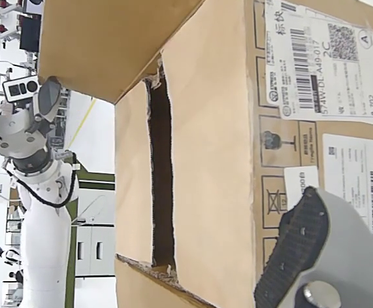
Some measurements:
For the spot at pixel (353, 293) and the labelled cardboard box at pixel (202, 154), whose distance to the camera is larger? The labelled cardboard box at pixel (202, 154)
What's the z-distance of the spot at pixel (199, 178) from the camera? About 0.244 m
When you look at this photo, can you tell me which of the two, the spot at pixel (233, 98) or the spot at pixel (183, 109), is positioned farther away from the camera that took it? The spot at pixel (183, 109)
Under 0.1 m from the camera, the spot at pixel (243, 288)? Nope
